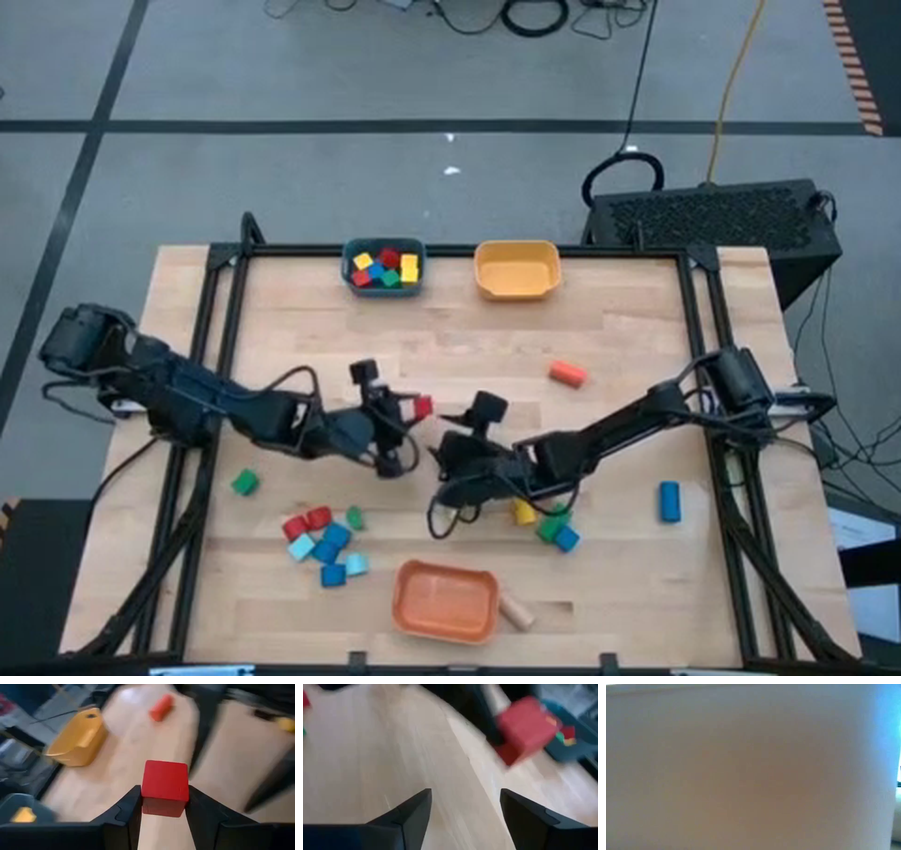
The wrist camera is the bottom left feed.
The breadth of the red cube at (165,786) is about 1.2 in.
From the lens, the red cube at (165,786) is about 3.7 in away.
